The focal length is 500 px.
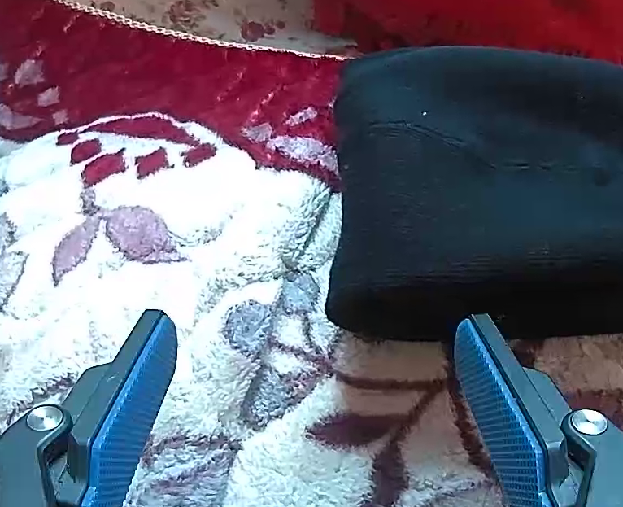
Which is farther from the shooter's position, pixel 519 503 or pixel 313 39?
pixel 313 39

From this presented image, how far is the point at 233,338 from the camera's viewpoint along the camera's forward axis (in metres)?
0.196

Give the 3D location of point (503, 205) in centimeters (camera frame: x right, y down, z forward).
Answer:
(7.3, -1.7, 17.9)

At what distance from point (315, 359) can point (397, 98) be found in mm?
114

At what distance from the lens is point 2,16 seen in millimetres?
332

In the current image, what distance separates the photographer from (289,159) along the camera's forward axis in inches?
9.94

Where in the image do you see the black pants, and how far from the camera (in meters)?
(533, 190), 0.187 meters

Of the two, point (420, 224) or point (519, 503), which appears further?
point (420, 224)

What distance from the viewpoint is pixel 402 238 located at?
0.555 ft

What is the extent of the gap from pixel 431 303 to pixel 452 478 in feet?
0.227

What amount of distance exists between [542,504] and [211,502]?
135mm

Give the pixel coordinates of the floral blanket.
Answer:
(240, 443)

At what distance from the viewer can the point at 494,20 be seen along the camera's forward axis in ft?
1.077

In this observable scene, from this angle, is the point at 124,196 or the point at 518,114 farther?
the point at 124,196

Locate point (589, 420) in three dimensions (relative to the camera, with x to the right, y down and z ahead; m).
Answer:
(0.049, 0.031, 0.077)

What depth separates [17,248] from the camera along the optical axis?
0.810 ft

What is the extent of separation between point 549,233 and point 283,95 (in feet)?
0.658

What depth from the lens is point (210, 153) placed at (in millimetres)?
277

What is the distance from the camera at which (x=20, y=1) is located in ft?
1.126
